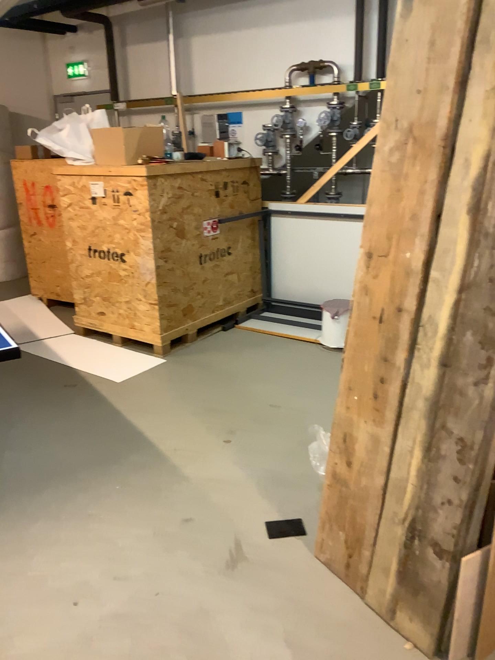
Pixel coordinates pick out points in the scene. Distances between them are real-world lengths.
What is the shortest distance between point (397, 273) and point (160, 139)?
9.32 feet

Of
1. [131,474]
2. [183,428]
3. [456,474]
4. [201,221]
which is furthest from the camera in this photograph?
[201,221]

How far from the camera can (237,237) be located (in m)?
4.73

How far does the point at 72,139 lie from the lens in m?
4.06

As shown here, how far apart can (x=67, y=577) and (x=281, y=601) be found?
0.79 m

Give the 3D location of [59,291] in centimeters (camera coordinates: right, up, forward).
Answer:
(-166, 28, 486)

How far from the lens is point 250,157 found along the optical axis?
4.82 metres

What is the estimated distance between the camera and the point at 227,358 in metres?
4.03

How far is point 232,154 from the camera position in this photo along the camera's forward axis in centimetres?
479

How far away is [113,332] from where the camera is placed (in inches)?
172

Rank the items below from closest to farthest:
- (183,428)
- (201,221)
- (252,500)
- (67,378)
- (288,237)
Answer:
(252,500), (183,428), (67,378), (201,221), (288,237)

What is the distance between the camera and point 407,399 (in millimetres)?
1689

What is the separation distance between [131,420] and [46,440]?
471mm

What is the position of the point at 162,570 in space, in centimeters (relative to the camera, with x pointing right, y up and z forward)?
(-31, -92, 205)

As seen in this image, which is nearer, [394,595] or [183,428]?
[394,595]

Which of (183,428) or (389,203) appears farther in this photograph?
(183,428)

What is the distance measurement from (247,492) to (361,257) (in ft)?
4.07

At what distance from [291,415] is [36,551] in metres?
1.55

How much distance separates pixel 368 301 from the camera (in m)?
1.82

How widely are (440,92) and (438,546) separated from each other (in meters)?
1.31

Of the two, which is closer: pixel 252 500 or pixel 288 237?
pixel 252 500

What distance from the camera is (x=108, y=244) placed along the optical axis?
4.15 meters

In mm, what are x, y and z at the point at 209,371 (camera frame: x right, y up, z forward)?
(-262, -339, 3820)
